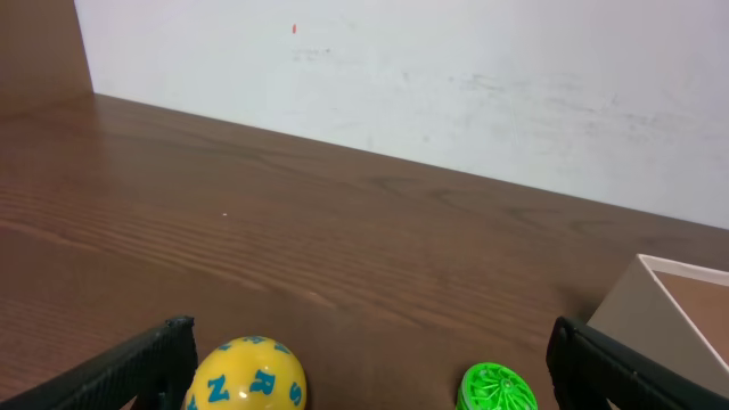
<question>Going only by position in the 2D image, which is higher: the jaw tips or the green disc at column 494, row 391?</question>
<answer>The jaw tips are higher in the 2D image.</answer>
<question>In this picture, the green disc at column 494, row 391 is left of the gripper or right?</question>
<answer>Hmm, right.</answer>
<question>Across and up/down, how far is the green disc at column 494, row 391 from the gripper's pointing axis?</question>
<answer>You'd move 8.5 cm to the right and 14.6 cm down.</answer>
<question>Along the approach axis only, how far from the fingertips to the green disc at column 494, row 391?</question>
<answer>Roughly 9.5 cm ahead of the tips.</answer>
